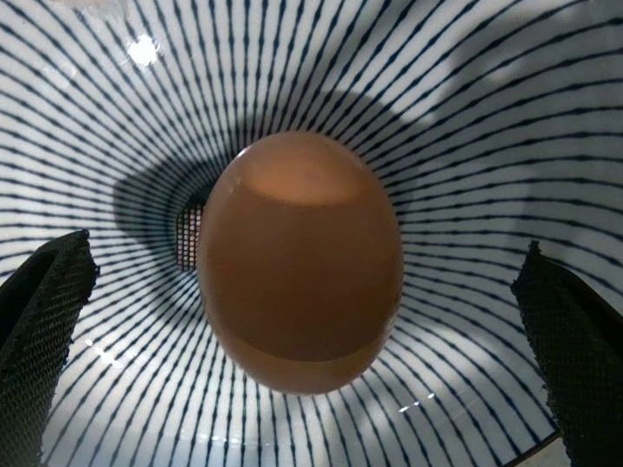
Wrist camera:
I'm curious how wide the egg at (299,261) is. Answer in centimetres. 4.1 cm
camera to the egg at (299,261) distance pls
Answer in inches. 4.0 in
